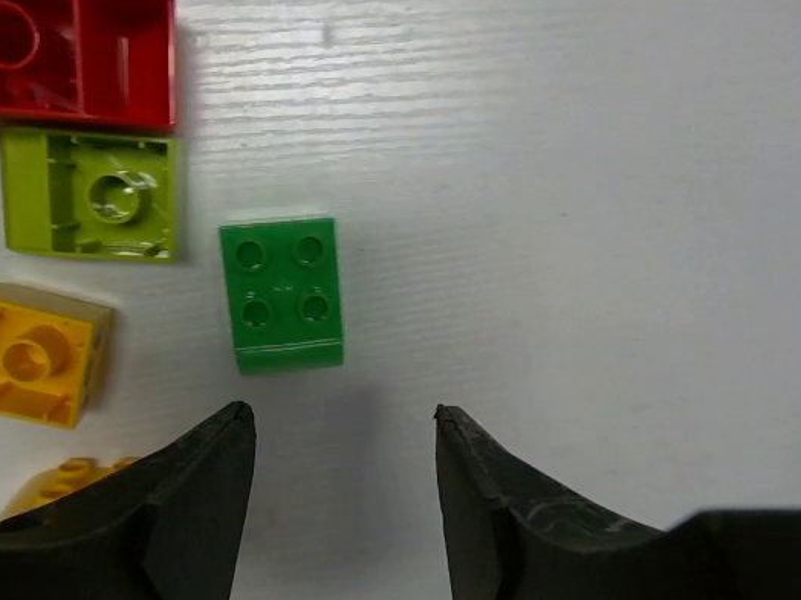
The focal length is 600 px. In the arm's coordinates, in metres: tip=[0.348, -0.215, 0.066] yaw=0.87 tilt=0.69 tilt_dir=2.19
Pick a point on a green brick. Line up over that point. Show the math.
Green brick: pixel (278, 264)
Going straight down, the gripper lands at: (320, 371)
Offset right in the picture ≈ -0.013 m
Offset up in the picture ≈ 0.036 m
Picture right, in the arm's axes = (cos(yaw), sin(yaw)) = (cos(0.87), sin(0.87)) = (0.645, 0.764)
Picture up, in the arm's axes = (-sin(yaw), cos(yaw)) = (-0.764, 0.645)
Move = offset right · picture right + offset up · picture up = -0.013 · (0.645, 0.764) + 0.036 · (-0.764, 0.645) = (-0.036, 0.013) m
Goal = tip + move = (0.348, -0.215) + (-0.036, 0.013) = (0.312, -0.202) m
Distance to move = √((-0.036)² + 0.013²) = 0.038 m
Already lined up (within 0.02 m)? 0.038 ≥ 0.02, so no
